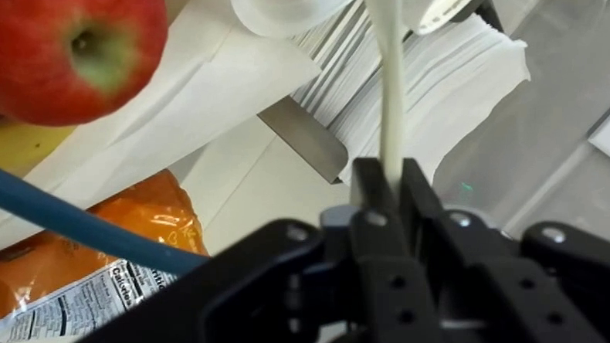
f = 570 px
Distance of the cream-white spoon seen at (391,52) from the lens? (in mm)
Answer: 150 mm
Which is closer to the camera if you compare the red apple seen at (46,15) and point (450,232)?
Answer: point (450,232)
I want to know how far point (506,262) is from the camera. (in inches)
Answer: 4.2 in
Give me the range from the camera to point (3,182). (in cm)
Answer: 13.1 cm
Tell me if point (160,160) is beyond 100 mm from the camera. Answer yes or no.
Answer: yes
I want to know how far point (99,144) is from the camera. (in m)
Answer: 0.253 m
